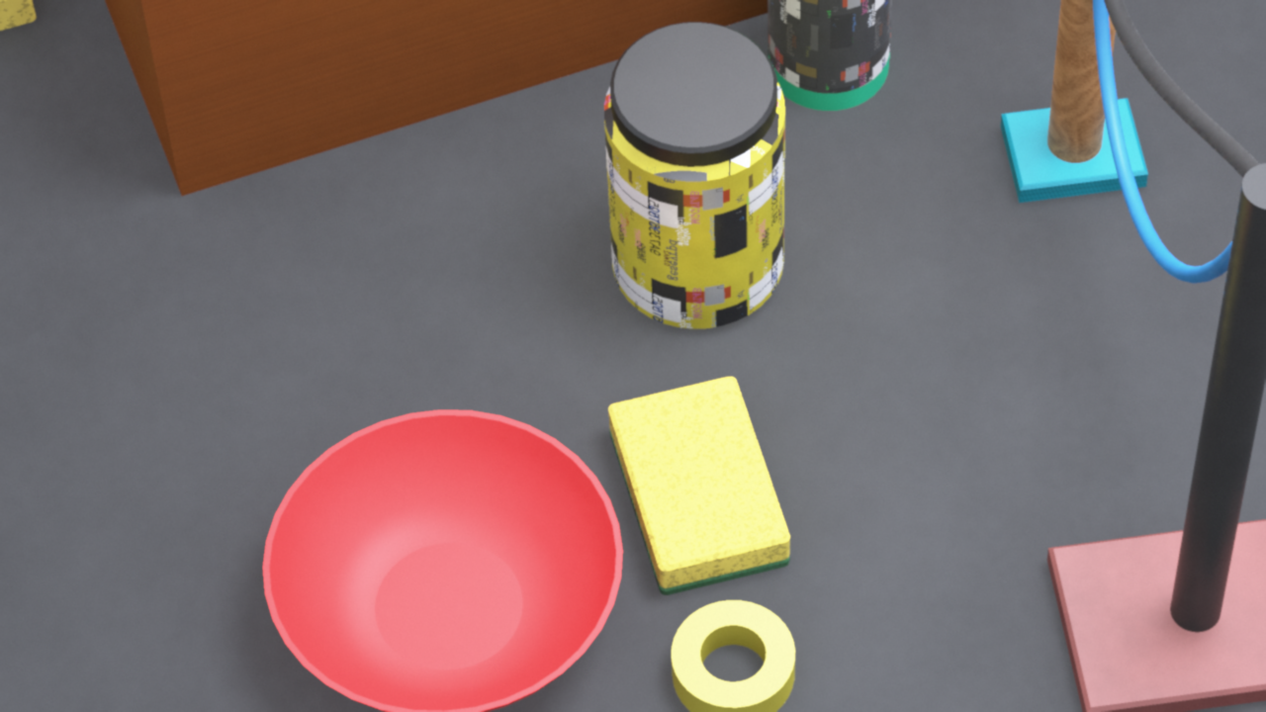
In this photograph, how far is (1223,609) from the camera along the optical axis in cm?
185.4

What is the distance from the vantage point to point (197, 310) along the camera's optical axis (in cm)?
199.2

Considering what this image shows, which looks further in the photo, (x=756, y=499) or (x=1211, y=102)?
(x=1211, y=102)

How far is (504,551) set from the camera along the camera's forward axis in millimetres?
1897

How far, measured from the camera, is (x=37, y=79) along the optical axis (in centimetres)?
208.4

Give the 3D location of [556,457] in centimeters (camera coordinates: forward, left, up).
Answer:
(188.2, 3.8, -5.0)

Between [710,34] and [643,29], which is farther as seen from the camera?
[643,29]

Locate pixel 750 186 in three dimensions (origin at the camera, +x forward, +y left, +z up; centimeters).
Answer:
(188.4, -5.8, 8.4)

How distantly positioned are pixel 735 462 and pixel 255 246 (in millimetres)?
298

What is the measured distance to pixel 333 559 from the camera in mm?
1885

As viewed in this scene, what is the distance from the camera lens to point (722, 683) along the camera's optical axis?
6.015ft

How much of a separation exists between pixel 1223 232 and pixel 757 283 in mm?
252

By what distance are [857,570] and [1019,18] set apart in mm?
366

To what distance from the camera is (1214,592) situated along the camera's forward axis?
1.82 metres

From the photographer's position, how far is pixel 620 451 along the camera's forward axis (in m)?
1.91

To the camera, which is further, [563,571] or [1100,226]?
[1100,226]

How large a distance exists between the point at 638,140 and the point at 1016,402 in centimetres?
24.6
